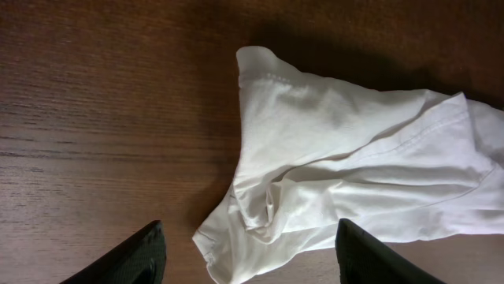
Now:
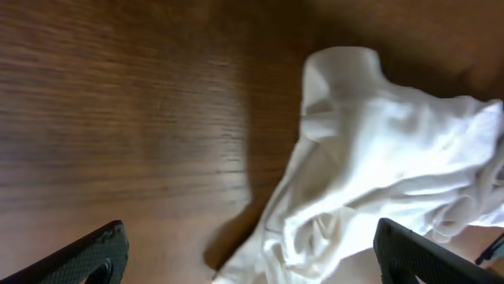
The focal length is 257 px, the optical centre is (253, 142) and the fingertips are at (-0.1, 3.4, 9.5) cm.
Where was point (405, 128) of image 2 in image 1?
[302, 104]
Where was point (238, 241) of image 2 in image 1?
[212, 206]
